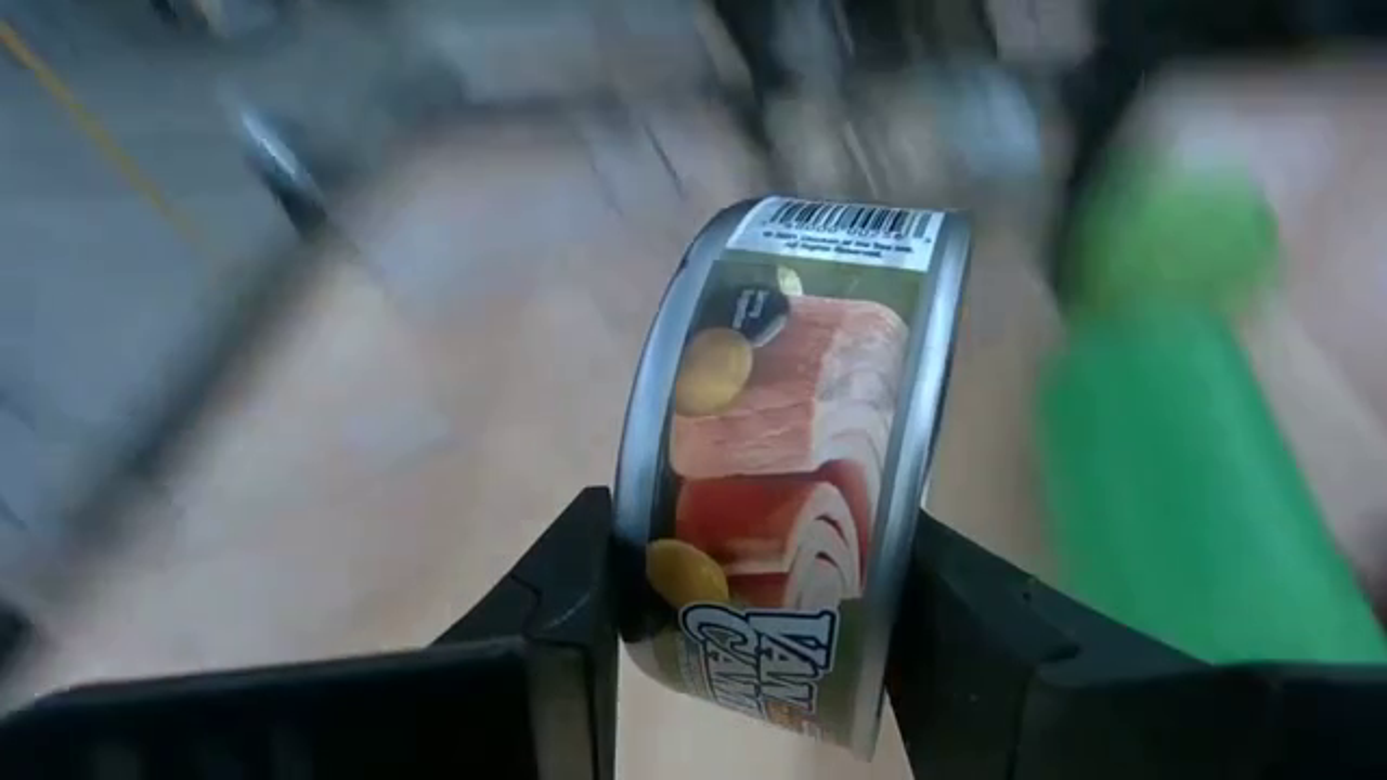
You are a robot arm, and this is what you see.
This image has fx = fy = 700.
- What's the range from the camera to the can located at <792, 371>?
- 3.2 inches
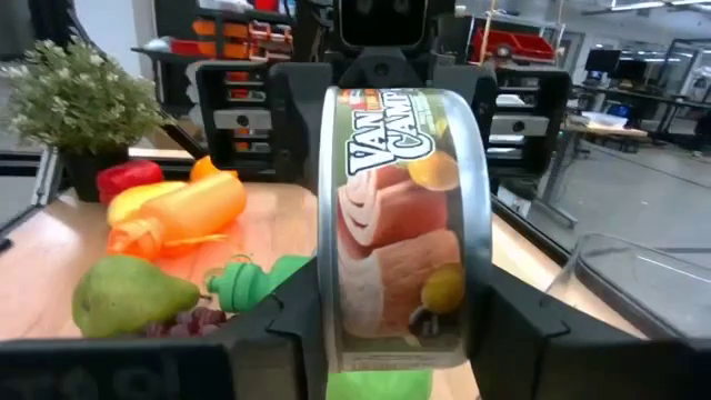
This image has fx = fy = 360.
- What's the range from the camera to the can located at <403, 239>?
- 3.1 inches
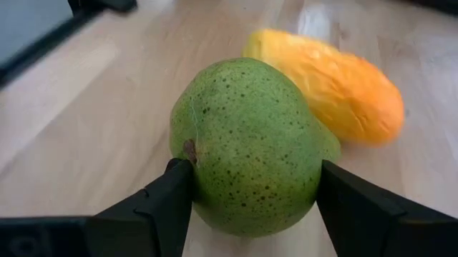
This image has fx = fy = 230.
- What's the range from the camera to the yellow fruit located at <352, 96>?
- 5.0 inches
